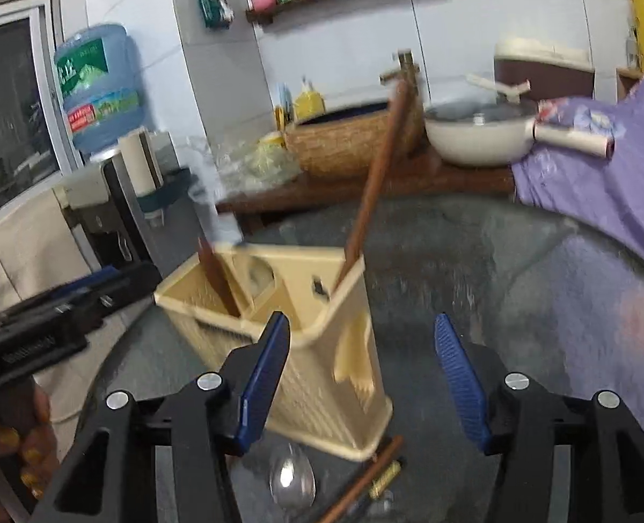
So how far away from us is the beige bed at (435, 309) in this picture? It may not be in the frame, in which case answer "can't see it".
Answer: can't see it
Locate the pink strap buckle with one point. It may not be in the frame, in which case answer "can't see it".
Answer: can't see it
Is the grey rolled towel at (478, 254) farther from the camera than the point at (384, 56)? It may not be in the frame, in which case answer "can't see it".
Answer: can't see it
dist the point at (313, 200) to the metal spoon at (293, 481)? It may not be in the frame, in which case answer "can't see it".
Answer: 665mm
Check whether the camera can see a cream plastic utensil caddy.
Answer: yes
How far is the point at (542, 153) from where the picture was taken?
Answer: 563mm
